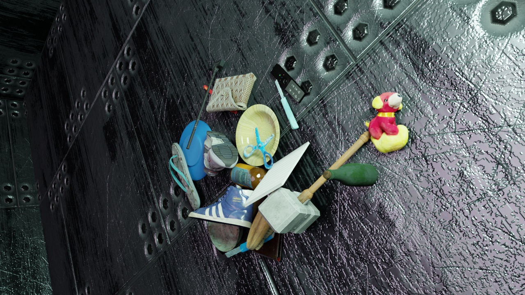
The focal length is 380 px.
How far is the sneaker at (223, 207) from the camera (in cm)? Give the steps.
Edges: (189, 213), (251, 224)
Actual span across the view: about 19.2 cm
Apparent span = sqrt((251 - 189)^2 + (224 - 213)^2) = 63 px
Depth = focal length * actual span / apparent span = 380 * 19.2 / 63 = 115.8 cm
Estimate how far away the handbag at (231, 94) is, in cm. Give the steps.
Edges: (206, 110), (255, 76)
Actual span across the view: about 19.5 cm
Apparent span = sqrt((255 - 206)^2 + (110 - 76)^2) = 60 px
Depth = focal length * actual span / apparent span = 380 * 19.5 / 60 = 123.5 cm
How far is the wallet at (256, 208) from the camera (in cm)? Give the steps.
Edges: (266, 196), (251, 223)
Actual span across the view: about 9.4 cm
Apparent span = sqrt((266 - 251)^2 + (223 - 196)^2) = 31 px
Depth = focal length * actual span / apparent span = 380 * 9.4 / 31 = 115.2 cm
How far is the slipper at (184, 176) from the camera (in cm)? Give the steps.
Edges: (172, 143), (196, 209)
Actual span across the view: about 25.8 cm
Apparent span = sqrt((196 - 172)^2 + (209 - 143)^2) = 70 px
Depth = focal length * actual span / apparent span = 380 * 25.8 / 70 = 140.1 cm
